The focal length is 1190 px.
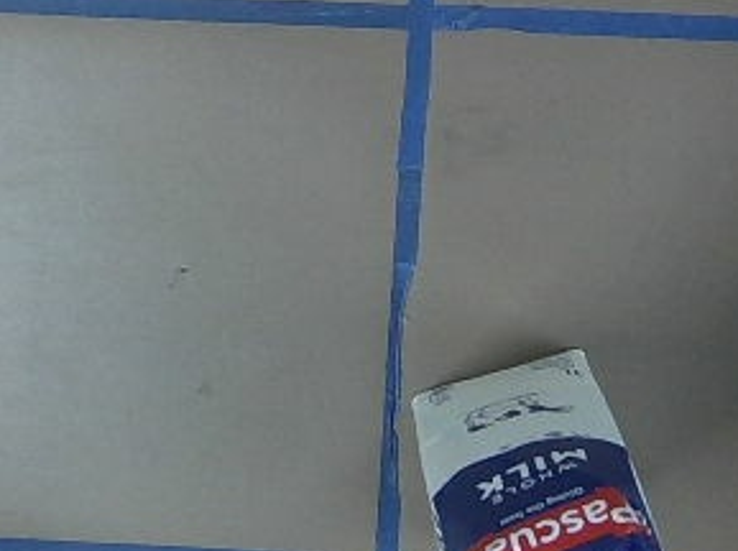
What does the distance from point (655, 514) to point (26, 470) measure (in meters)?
0.270

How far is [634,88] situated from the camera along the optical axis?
476 mm

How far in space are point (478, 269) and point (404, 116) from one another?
0.071 m

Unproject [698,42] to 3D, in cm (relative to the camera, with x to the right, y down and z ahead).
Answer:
(13.1, -9.3, 47.1)

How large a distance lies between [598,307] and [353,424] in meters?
0.114

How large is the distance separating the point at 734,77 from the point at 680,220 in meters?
0.061

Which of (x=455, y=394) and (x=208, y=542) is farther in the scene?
(x=208, y=542)

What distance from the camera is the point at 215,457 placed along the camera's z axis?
0.515 meters

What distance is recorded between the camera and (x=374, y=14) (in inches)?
18.42

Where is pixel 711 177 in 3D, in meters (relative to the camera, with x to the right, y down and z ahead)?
(0.138, -0.040, 0.485)

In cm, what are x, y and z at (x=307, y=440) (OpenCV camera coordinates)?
(-2.6, 7.0, 51.3)

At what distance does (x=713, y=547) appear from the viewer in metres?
0.525

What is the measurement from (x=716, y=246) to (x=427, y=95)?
13.4cm

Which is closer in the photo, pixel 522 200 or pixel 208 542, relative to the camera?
pixel 522 200

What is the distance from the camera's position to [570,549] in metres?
0.339

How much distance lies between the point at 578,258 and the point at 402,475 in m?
0.120

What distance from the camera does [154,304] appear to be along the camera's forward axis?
49.8 cm

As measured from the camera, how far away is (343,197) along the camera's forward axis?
1.597ft

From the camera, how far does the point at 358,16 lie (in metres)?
0.468

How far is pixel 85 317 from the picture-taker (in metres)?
0.499
